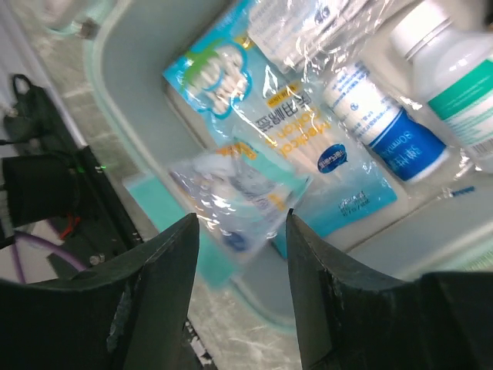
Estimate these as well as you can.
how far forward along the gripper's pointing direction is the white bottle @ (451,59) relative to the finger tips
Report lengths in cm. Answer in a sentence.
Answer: Only counting the approach direction, the white bottle @ (451,59) is forward of the fingertip plane by 6.9cm.
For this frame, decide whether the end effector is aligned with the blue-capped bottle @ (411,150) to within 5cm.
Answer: Nope
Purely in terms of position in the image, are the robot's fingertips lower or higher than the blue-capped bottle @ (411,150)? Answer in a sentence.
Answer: In the image, the robot's fingertips appear lower than the blue-capped bottle @ (411,150).
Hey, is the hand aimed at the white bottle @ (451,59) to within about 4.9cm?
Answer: Nope
